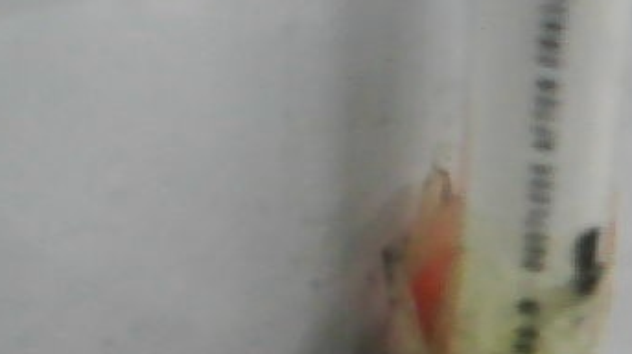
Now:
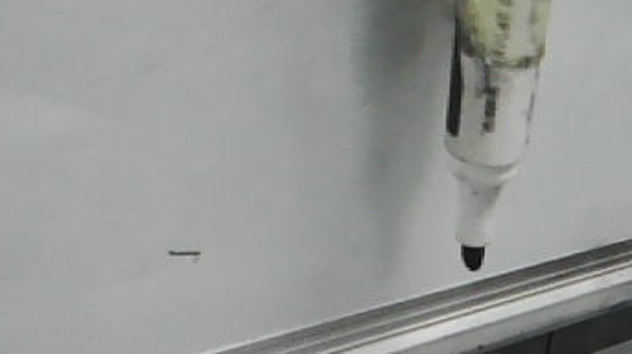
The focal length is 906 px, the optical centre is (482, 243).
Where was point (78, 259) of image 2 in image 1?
out of view
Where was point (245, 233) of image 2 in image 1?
out of view
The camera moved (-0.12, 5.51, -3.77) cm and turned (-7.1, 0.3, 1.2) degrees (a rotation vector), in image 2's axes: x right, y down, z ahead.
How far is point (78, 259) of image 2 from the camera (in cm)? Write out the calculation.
In image 1: out of view, so can't triangulate
Depth by eye ≈ 16.1 cm
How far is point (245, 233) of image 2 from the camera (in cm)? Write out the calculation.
In image 1: out of view, so can't triangulate
Depth by eye ≈ 17.5 cm
